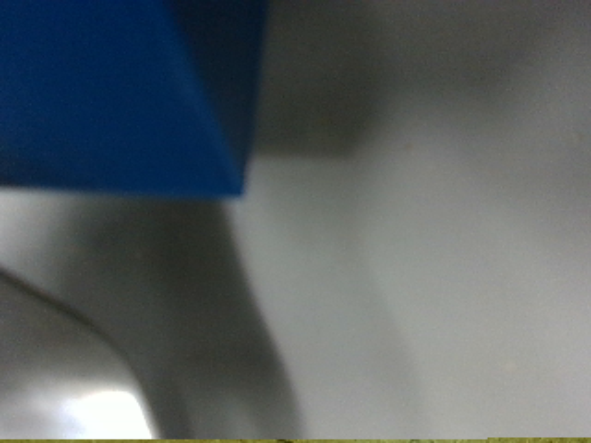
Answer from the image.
How far is pixel column 379, row 375 from where the picture was taken (cm)? Format: JSON Answer: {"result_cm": 31.1}
How far does pixel column 353, row 325 lie from the point of view of this shot (cm)? Format: JSON Answer: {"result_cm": 30.6}
Please tell me the depth of pixel column 399, row 163 as seen from the camera. Measure in cm. Format: JSON Answer: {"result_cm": 28.1}
Give me the direct distance from pixel column 473, row 298 to pixel column 399, row 163. Measure in cm. Format: JSON Answer: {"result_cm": 8.0}
Is pixel column 534, row 89 more than 16 cm from where the picture was taken? Format: JSON Answer: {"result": true}
